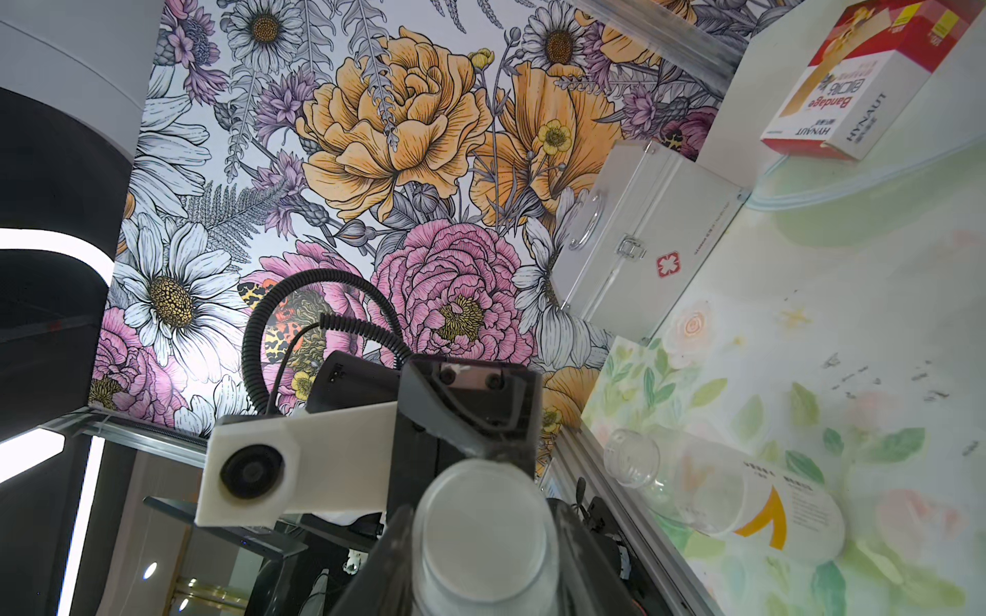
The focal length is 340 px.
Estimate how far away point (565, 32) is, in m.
0.630
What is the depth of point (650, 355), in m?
0.562
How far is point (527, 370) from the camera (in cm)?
16.1
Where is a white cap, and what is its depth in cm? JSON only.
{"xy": [460, 540], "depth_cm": 8.4}
